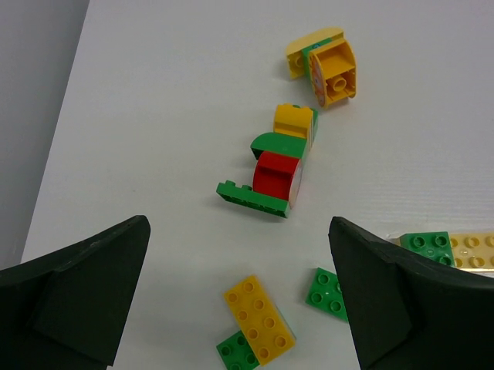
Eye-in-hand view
1. If this photo were rotated 90 degrees counterclockwise, would the yellow brick at x=268, y=334 be above or below the green square brick at x=433, y=246?
below
2. Hit the green square brick at x=433, y=246 from its left side, as seen in the image: would it move toward the picture's middle?
no
3. Turn the image upside down: which of the yellow brick at x=268, y=334 or the green square brick at x=433, y=246 would now appear lower?
the green square brick
4. Turn the image a quarter turn counterclockwise. Which of the yellow brick at x=268, y=334 or the green square brick at x=433, y=246 would then be further left?
the green square brick
